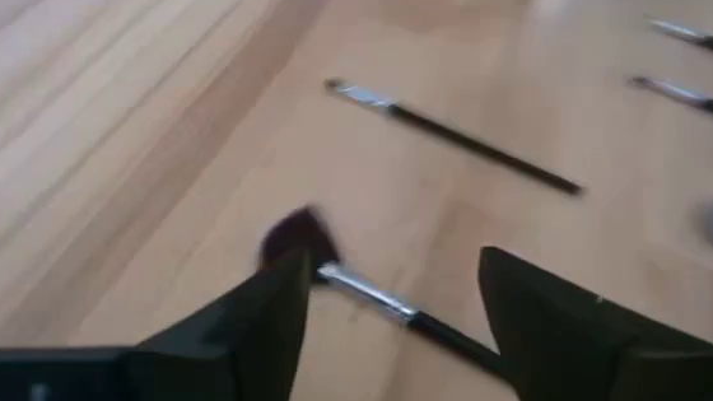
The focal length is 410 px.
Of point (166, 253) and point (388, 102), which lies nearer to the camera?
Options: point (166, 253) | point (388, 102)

point (166, 253)

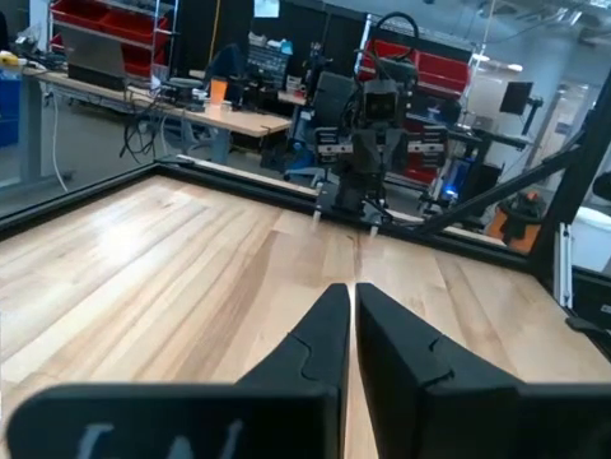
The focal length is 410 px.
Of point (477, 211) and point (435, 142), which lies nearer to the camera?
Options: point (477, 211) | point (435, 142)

point (435, 142)

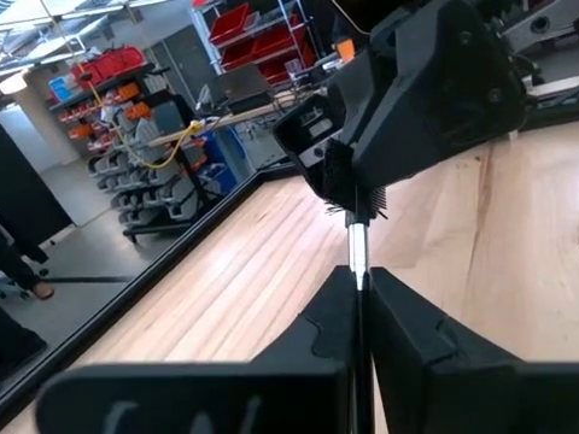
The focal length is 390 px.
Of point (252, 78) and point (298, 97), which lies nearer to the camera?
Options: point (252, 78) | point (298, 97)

point (298, 97)

